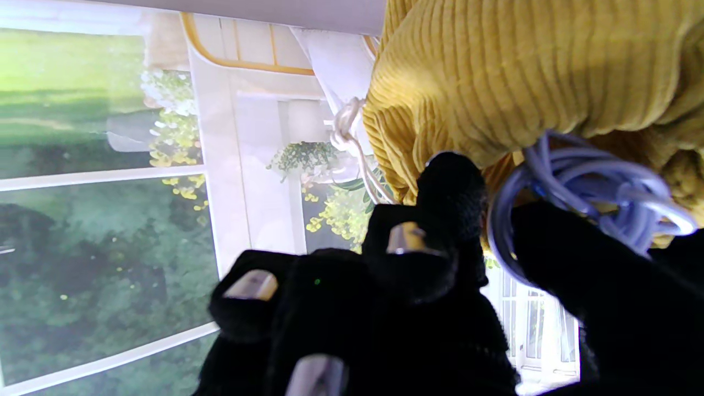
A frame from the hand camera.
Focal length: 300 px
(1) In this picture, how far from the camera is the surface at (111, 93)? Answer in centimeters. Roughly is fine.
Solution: about 36 cm
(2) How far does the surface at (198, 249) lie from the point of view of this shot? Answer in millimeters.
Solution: about 404 mm
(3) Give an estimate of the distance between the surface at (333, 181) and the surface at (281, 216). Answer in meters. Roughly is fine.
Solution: about 0.11 m
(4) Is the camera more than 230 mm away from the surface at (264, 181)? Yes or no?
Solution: yes
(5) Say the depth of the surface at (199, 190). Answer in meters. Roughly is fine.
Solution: about 0.40 m
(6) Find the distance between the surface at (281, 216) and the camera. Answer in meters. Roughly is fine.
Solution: about 0.47 m
